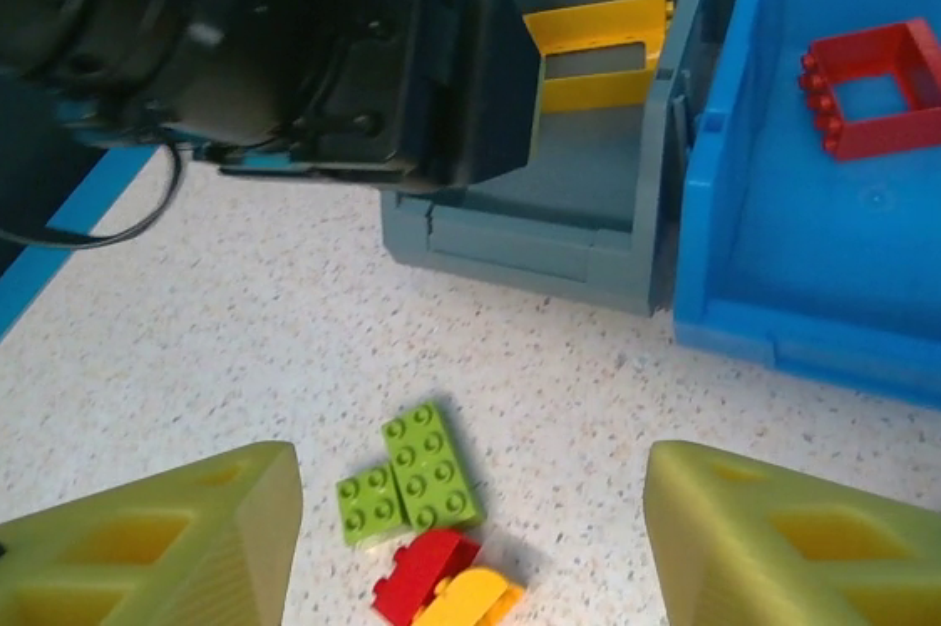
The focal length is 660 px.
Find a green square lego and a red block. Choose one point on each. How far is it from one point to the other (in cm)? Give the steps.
Green square lego: at (434, 487), depth ≈ 32.1 cm
Red block: at (437, 554), depth ≈ 29.2 cm
Offset across the image ≈ 1.9 cm
Depth offset = 32.1 - 29.2 = 2.9 cm
Total distance = √(offset across the image² + depth offset²) = √(1.9² + 2.9²) = 3.5 cm
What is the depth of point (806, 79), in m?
0.374
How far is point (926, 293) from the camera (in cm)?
30.9
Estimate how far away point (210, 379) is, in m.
0.424
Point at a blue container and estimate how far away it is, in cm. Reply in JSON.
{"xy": [839, 273], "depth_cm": 32.7}
